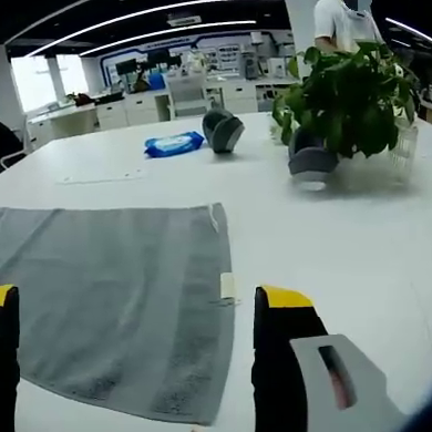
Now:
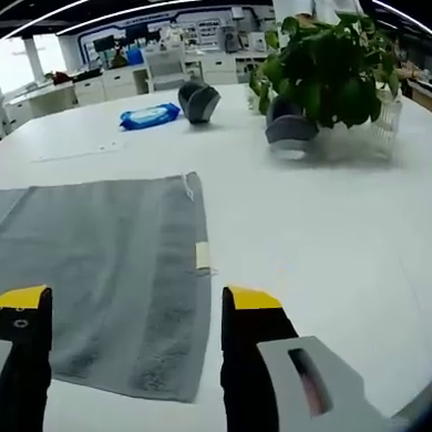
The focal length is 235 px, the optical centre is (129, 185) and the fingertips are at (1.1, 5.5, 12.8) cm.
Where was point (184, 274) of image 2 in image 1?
[208, 303]
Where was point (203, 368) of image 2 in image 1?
[224, 393]
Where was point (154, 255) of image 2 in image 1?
[179, 284]
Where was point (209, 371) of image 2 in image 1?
[230, 395]
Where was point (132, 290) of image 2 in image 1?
[157, 318]
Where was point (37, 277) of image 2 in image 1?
[61, 300]
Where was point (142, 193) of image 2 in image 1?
[168, 222]
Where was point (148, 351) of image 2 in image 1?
[172, 377]
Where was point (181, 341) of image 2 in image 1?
[203, 367]
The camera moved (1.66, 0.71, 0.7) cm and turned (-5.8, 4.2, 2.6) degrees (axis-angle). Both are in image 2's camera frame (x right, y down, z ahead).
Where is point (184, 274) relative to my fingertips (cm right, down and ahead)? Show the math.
In image 1: (208, 303)
Lens distortion: too large to triangulate
Estimated depth ≈ 23.8 cm
Right of the camera ≈ 5.9 cm
Down from the camera ≈ 9.6 cm
From the fingertips = (right, down, depth) − fingertips = (5.9, 9.6, 23.8) − (1.1, 5.5, 12.8) = (4.8, 4.1, 11.0) cm
Between the fingers? no
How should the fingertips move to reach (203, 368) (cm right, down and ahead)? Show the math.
In image 1: (224, 393)
Lens distortion: too large to triangulate
Estimated depth ≈ 14.8 cm
Right of the camera ≈ 6.3 cm
Down from the camera ≈ 15.6 cm
From the fingertips = (right, down, depth) − fingertips = (6.3, 15.6, 14.8) − (1.1, 5.5, 12.8) = (5.2, 10.1, 2.0) cm
Between the fingers? no
